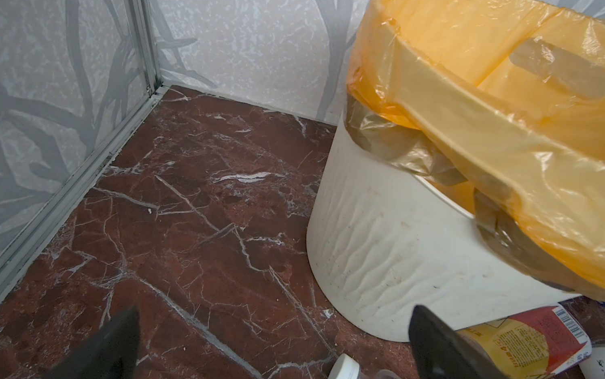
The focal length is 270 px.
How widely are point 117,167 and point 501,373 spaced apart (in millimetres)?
486

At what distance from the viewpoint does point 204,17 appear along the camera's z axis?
0.482 meters

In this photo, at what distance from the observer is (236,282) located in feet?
1.168

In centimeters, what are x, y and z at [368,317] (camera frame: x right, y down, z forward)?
(7.2, 13.4, 32.9)

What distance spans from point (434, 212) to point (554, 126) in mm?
237

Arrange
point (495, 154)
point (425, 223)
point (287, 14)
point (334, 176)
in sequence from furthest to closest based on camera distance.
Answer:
point (287, 14)
point (334, 176)
point (425, 223)
point (495, 154)

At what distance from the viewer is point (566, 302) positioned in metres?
0.467

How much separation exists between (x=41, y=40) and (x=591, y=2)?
78.4 centimetres

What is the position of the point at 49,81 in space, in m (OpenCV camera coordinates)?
(-0.369, -0.146, 0.348)

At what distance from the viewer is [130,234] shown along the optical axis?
0.355 meters

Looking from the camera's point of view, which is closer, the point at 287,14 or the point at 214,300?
the point at 214,300

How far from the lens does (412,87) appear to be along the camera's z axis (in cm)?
15.6

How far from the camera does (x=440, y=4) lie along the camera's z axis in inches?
11.27

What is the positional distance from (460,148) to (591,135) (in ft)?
0.806

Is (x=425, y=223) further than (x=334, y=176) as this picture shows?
No

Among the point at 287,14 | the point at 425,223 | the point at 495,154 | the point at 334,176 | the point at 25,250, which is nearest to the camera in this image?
the point at 495,154

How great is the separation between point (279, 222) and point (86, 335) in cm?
26.3

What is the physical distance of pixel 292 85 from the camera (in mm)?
569

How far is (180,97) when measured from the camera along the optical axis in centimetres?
53.7

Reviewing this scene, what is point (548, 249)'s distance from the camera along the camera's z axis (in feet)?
0.496

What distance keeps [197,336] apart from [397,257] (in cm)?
23.6

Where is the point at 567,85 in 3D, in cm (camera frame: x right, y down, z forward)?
(26.5, -10.0, 30.0)

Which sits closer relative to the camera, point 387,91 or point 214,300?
point 387,91
